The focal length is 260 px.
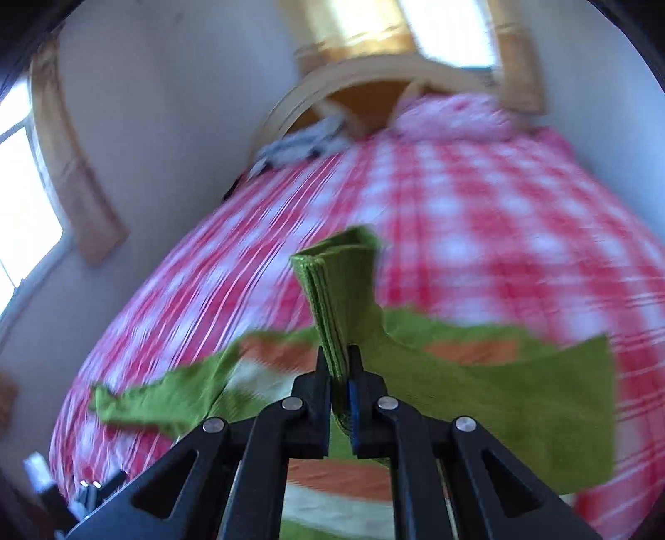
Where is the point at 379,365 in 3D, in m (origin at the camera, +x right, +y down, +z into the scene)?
(0.041, 0.073, 0.230)

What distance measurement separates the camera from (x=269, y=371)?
28.2 cm

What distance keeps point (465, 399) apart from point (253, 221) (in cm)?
70.5

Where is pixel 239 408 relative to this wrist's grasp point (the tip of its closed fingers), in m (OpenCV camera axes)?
(-0.109, 0.100, 0.122)

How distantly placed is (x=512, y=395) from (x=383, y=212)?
0.43m

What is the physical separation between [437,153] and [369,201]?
1.449 ft

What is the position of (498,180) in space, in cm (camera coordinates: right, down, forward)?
(41.6, -27.3, 51.7)

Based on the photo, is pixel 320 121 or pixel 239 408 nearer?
pixel 239 408

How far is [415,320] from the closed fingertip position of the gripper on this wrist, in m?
0.18

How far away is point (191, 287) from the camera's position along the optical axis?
0.53m

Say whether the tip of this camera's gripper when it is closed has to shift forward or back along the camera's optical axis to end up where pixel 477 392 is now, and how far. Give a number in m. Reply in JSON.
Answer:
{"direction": "forward", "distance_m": 0.067}

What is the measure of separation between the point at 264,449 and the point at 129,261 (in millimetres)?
1623

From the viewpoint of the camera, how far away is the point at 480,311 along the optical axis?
0.27 meters

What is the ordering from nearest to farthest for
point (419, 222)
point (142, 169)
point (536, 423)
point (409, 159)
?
1. point (536, 423)
2. point (419, 222)
3. point (409, 159)
4. point (142, 169)

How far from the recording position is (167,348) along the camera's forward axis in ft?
1.28

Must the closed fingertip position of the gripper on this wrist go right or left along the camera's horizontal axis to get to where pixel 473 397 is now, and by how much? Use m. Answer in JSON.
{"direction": "right", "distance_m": 0.124}

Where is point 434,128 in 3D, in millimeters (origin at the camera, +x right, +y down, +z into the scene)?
(431, -694, 899)

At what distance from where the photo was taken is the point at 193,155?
1.47 meters

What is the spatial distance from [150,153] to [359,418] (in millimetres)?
1894

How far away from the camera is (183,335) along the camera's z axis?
40.7 cm

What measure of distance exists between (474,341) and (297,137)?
1.34 meters

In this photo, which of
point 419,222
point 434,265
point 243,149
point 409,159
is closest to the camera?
point 434,265

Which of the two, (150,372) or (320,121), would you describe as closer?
(150,372)

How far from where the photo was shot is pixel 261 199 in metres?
0.89

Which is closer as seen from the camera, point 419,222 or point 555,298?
point 555,298

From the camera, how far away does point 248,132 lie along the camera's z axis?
1.44 m

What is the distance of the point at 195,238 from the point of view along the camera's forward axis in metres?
0.81
